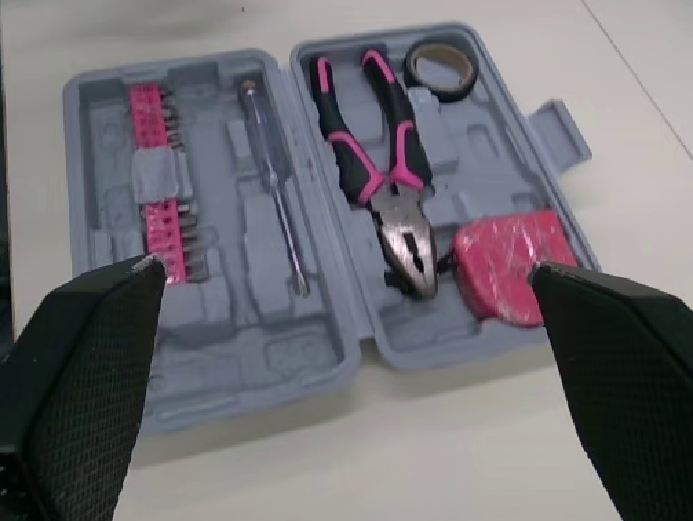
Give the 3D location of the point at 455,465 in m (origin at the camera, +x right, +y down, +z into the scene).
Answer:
(0.047, 0.089, 0.240)

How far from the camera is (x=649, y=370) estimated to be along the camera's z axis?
71 mm

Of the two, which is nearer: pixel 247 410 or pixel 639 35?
pixel 247 410

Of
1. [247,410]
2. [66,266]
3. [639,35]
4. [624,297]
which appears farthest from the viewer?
[639,35]

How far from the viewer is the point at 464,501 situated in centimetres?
23.5

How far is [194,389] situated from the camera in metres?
0.233

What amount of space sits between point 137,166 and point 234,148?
52 millimetres

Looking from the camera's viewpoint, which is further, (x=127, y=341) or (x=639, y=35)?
(x=639, y=35)

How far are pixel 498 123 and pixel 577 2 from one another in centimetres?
14.2

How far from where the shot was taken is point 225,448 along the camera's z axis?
231 mm

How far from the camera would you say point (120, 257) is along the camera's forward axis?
9.90 inches

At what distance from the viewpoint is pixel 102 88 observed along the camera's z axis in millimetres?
289

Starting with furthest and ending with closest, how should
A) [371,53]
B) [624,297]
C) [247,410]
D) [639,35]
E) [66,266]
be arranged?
[639,35], [371,53], [66,266], [247,410], [624,297]

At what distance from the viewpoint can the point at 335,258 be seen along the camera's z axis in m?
0.257

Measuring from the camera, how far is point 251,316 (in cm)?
24.8

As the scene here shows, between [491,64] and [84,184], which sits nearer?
[84,184]

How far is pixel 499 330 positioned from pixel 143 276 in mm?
200

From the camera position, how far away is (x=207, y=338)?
0.792ft

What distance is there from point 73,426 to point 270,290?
188 mm

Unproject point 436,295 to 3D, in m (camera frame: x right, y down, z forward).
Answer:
(0.042, 0.017, 0.262)

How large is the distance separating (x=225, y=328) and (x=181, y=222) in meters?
0.059

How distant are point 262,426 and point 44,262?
0.444ft

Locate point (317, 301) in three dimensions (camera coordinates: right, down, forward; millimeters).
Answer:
(-14, 19, 253)
